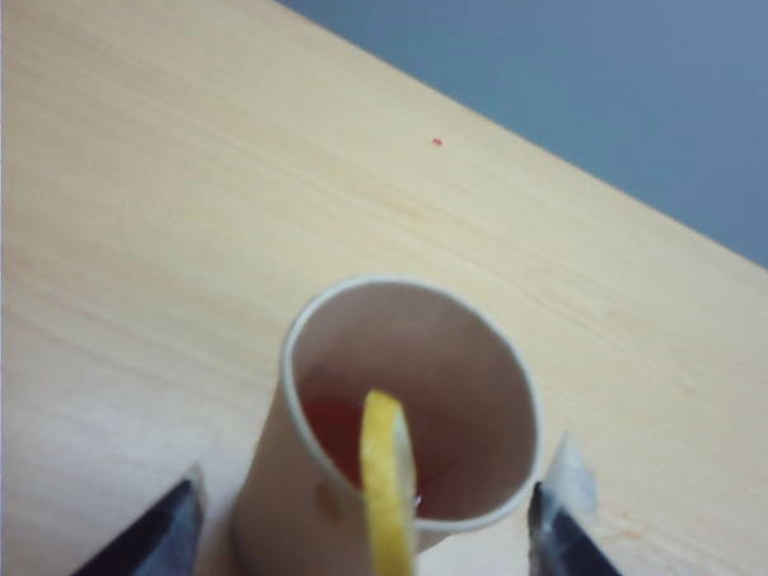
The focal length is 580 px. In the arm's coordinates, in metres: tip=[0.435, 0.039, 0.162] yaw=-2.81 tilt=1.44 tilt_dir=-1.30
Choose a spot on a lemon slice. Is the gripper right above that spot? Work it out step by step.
Lemon slice: at (388, 467)
Spot straight below the gripper: (350, 518)
Error right in the image ~ 0.005 m
Error up in the image ~ 0.010 m
Image right, in the arm's axes = (cos(yaw), sin(yaw)) = (cos(-2.81), sin(-2.81)) = (-0.946, -0.326)
Image up, in the arm's axes = (-sin(yaw), cos(yaw)) = (0.326, -0.946)
Move = error right * image right + error up * image up = 0.005 * (-0.946, -0.326) + 0.010 * (0.326, -0.946) = (-0.001, -0.011) m
Goal = tip + move = (0.435, 0.039) + (-0.001, -0.011) = (0.434, 0.028) m
Distance to move = sqrt((-0.001)**2 + (-0.011)**2) = 0.011 m
Lined up (within 0.02 m)? 0.011 < 0.02, so yes
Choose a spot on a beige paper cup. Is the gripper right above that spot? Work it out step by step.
Beige paper cup: at (397, 335)
Spot straight below the gripper: (350, 518)
Error right in the image ~ 0.017 m
Error up in the image ~ 0.081 m
Image right, in the arm's axes = (cos(yaw), sin(yaw)) = (cos(-2.81), sin(-2.81)) = (-0.946, -0.326)
Image up, in the arm's axes = (-sin(yaw), cos(yaw)) = (0.326, -0.946)
Move = error right * image right + error up * image up = 0.017 * (-0.946, -0.326) + 0.081 * (0.326, -0.946) = (0.010, -0.082) m
Goal = tip + move = (0.435, 0.039) + (0.010, -0.082) = (0.445, -0.043) m
Distance to move = sqrt(0.010**2 + (-0.082)**2) = 0.083 m
Lined up (within 0.02 m)? 0.083 >= 0.02, so no
